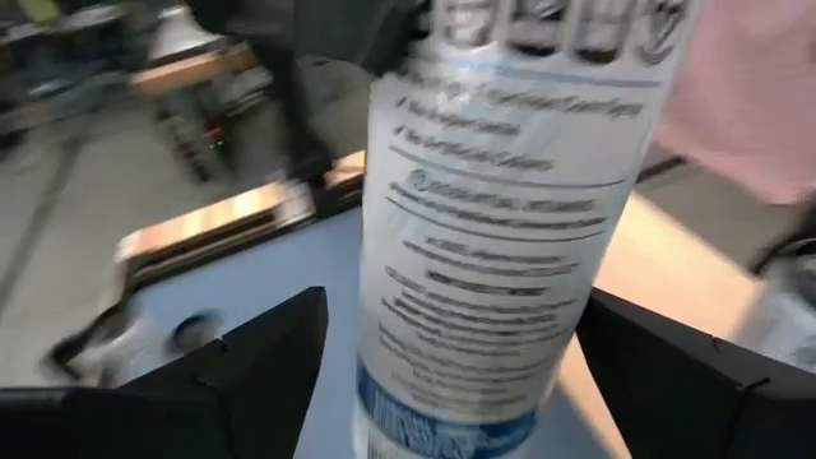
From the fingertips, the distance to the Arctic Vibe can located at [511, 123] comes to 5.9 cm.
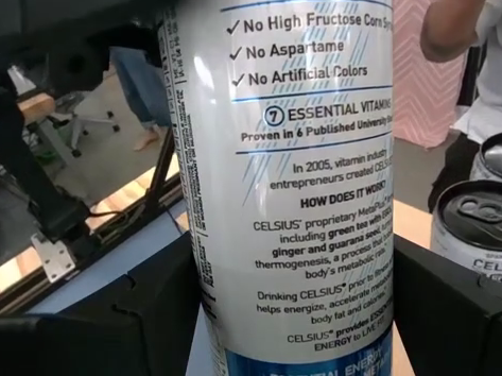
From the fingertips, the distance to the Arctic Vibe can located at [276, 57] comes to 6.3 cm.
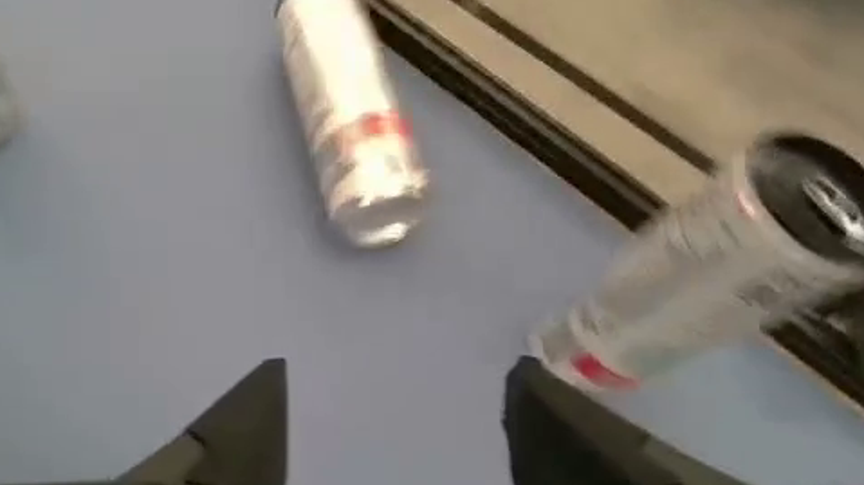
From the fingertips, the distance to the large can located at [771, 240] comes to 15.1 cm.
